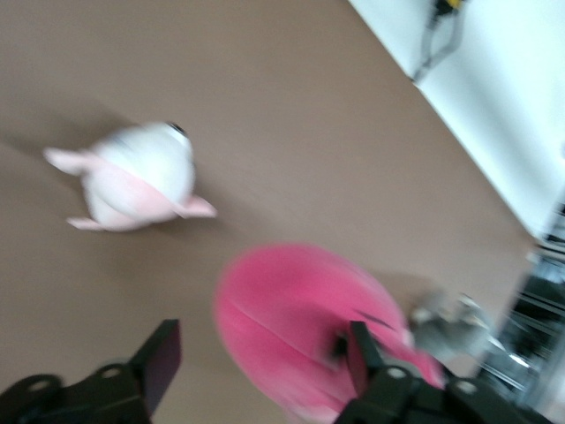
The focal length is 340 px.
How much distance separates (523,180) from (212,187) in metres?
0.909

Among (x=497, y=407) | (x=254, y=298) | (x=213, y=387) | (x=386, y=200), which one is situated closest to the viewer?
(x=497, y=407)

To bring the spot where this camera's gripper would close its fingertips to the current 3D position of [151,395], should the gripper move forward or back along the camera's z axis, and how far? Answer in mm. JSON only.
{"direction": "back", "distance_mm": 40}

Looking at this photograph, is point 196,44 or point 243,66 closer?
point 196,44

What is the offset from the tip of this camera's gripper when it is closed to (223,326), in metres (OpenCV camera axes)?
(-0.023, -0.003, 0.019)

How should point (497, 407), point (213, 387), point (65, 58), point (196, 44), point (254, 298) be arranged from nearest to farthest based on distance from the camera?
point (497, 407) → point (254, 298) → point (65, 58) → point (196, 44) → point (213, 387)

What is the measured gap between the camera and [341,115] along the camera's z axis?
2.068ft

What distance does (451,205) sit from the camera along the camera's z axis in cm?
84.0

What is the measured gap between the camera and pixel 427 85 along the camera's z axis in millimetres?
717

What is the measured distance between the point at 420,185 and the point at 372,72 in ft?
0.906

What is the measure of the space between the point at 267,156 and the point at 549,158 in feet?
3.044

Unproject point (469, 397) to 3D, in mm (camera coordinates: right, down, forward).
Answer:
(52, 51, 95)

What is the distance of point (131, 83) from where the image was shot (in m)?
0.460

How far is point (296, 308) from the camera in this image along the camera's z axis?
0.171m

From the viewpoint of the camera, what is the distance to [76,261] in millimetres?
475

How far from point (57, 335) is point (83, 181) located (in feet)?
0.737

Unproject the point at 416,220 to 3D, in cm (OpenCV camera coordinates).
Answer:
(30.3, 1.1, 79.0)

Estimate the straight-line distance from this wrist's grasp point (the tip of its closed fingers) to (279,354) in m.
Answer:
0.011

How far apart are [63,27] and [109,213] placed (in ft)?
0.769

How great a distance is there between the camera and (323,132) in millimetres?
621

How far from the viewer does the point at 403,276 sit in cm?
81.1

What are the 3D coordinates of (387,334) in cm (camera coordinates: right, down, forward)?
(4.7, 5.5, 15.7)

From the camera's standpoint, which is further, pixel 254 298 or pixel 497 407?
pixel 254 298

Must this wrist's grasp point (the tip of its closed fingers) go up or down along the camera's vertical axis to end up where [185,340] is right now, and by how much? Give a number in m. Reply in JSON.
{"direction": "down", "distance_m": 0.150}

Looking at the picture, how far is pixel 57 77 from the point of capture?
1.385 feet

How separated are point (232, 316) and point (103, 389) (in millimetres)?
83

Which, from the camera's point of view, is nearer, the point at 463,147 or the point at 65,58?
the point at 65,58
